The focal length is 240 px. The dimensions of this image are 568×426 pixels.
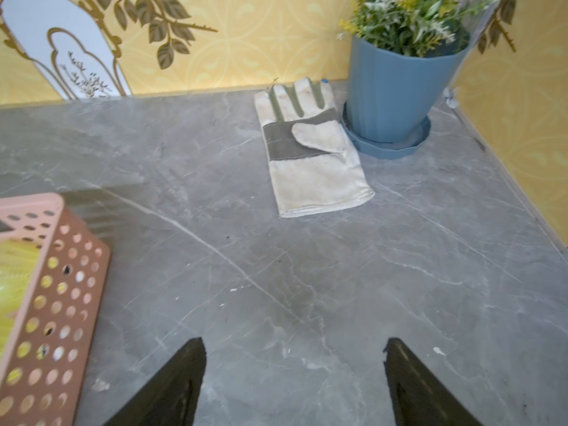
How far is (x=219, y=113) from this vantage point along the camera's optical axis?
413 millimetres

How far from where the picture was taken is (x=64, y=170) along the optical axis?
1.136 feet

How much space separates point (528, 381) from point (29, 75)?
77.1cm

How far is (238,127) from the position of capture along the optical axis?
393mm

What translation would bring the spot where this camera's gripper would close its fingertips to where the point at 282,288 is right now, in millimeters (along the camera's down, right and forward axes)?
(24, -4, 163)

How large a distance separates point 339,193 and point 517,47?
1.191 feet

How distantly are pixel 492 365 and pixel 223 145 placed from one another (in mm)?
400

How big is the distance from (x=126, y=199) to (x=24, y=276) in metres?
0.12

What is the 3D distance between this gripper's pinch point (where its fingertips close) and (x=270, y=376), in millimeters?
150

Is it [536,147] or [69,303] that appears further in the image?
[536,147]

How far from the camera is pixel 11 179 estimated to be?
0.34 meters

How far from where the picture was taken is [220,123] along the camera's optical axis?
39.9 cm

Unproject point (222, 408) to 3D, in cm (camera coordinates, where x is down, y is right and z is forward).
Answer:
(15.6, -5.2, 20.5)

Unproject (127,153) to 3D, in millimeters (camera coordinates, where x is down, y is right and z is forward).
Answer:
(-83, -234, 364)

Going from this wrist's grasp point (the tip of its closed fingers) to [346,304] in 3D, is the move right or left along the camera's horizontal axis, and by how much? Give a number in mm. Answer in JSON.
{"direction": "right", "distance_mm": 63}

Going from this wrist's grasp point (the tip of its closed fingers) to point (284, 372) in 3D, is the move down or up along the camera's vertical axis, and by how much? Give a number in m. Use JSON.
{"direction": "down", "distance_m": 0.084}

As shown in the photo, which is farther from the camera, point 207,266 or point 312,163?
point 312,163

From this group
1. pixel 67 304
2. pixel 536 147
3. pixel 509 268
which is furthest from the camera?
pixel 536 147

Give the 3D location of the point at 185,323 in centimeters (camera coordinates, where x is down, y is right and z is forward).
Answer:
(10.2, -9.8, 24.0)

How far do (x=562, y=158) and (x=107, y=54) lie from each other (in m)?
0.70

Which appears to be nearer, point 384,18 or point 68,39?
point 384,18

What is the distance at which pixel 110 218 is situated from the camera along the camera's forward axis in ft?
1.00

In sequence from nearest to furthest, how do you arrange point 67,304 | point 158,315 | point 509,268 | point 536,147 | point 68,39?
point 67,304
point 158,315
point 509,268
point 536,147
point 68,39

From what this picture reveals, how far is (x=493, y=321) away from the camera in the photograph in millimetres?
239

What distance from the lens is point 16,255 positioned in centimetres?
23.6

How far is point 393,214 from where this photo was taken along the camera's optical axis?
0.998 feet

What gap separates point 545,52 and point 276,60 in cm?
40.0
